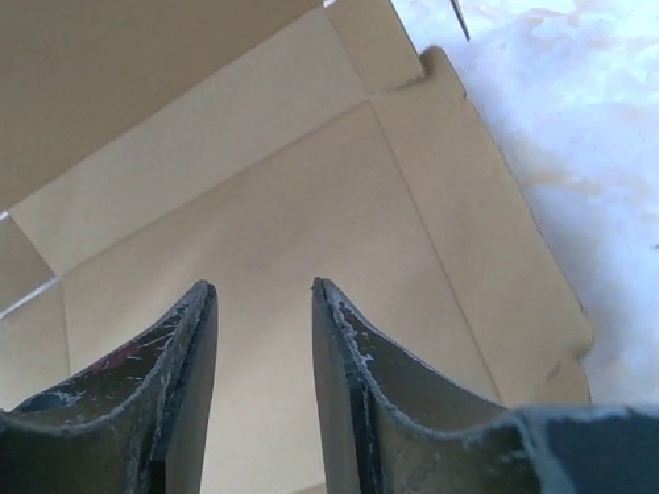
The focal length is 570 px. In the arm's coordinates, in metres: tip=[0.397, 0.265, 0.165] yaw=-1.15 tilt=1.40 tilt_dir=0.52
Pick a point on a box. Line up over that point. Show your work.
Box: at (133, 96)
Where the gripper would land: (426, 392)
Offset right in the picture ≈ -0.133 m
Offset up in the picture ≈ 0.169 m
Picture right, in the arm's axes = (cos(yaw), sin(yaw)) = (cos(-1.15), sin(-1.15)) = (0.408, -0.913)
Picture up, in the arm's axes = (-sin(yaw), cos(yaw)) = (0.913, 0.408)
Move = offset right × picture right + offset up × picture up = -0.133 × (0.408, -0.913) + 0.169 × (0.913, 0.408) = (0.100, 0.190) m
Target = tip + move = (0.397, 0.265) + (0.100, 0.190) = (0.497, 0.455) m
Length of the move = √(0.100² + 0.190²) = 0.215 m
Lined up already (within 0.02 m)? 0.215 ≥ 0.02, so no
